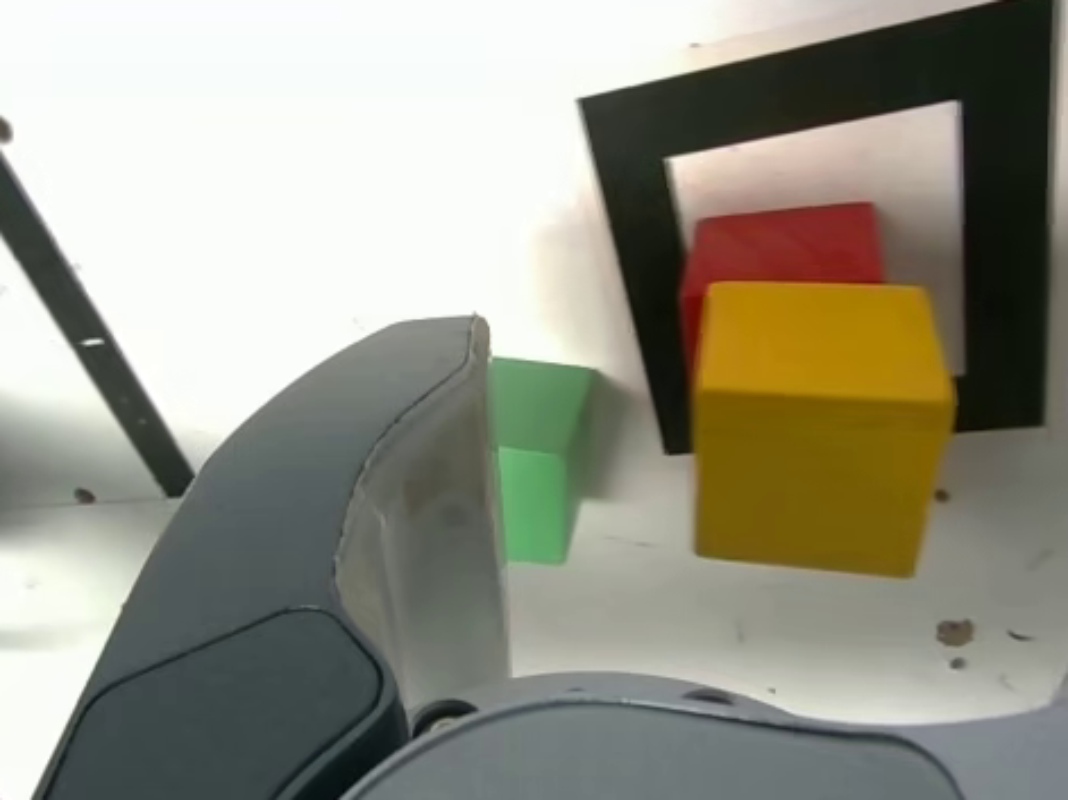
Q: With zero at the image's left edge, would a horizontal ruler reading at the yellow cube near column 826, row 388 exceed one at the green cube near column 538, row 400?
A: yes
Q: If a tracker's offset is estimated x minus true x (rightward positive), and it put the estimate on the yellow cube near column 826, row 388 when the truth was the green cube near column 538, row 400, is the offset positive or negative?
A: positive
Q: If a pan meant to centre the red cube near column 819, row 241 went the wrong way, which edge of the view would the red cube near column 819, row 241 drift toward, right or left?
A: right
Q: Using top-left origin pixel coordinates, which of the green cube near column 538, row 400 or the red cube near column 819, row 241 has the minimum vertical coordinate?
A: the red cube
Q: Would the green cube near column 538, row 400 need a longer hook than the yellow cube near column 826, row 388 to pull it in to the camera?
A: yes
